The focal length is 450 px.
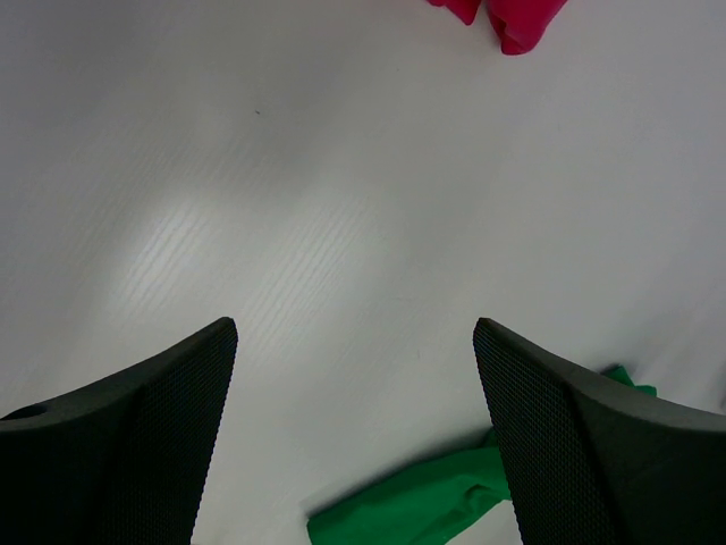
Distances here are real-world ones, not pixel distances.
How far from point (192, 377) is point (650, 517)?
0.097m

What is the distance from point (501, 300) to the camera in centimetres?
36.1

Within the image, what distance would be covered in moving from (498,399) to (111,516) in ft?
0.323

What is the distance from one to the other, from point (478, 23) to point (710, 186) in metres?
0.302

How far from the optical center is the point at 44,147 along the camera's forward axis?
20.3 centimetres

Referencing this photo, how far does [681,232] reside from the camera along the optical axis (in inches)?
16.45

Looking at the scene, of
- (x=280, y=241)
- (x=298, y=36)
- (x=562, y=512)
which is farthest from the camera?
(x=280, y=241)

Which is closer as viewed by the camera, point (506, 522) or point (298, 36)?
point (298, 36)

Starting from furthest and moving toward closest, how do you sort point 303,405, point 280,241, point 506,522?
point 506,522
point 303,405
point 280,241

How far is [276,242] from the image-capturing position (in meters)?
0.266

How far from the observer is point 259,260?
0.874 feet

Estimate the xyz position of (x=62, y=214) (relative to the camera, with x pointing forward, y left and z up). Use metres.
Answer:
(0.216, 0.148, 0.030)

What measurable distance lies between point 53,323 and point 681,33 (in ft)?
1.480

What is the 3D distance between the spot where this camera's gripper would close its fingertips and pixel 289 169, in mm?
134

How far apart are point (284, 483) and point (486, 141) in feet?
0.972

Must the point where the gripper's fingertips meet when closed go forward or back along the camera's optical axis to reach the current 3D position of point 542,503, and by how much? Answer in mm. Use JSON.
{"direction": "back", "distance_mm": 50}

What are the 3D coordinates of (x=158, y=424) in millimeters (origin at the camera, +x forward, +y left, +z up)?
(93, 43, -31)

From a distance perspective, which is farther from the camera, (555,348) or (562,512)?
(555,348)

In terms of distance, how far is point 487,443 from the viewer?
0.430 m

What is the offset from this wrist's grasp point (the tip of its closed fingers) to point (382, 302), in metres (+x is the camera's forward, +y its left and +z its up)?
(0.166, -0.016, -0.001)

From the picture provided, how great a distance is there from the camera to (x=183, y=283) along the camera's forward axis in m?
0.254

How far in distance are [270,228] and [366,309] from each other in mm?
92

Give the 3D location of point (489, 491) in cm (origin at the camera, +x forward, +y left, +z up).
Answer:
(43.1, -12.2, -21.0)

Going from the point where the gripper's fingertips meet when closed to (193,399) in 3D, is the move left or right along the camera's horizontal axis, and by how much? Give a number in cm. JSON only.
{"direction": "left", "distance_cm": 4.0}

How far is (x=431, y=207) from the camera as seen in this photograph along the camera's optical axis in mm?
298

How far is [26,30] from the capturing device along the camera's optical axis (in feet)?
0.604

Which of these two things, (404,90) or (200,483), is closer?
(200,483)
